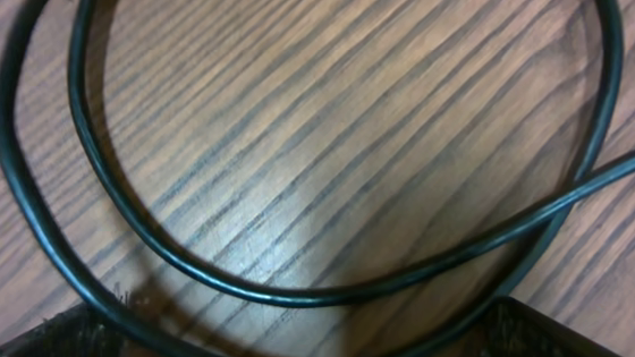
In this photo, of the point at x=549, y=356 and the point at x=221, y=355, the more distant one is the point at x=221, y=355.
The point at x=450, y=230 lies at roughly 10.4cm from the camera.
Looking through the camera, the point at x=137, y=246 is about 10.6cm away.
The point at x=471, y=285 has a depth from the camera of 10.1cm.
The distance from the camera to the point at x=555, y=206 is 10.1cm.
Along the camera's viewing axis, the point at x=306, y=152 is 11.0cm out.
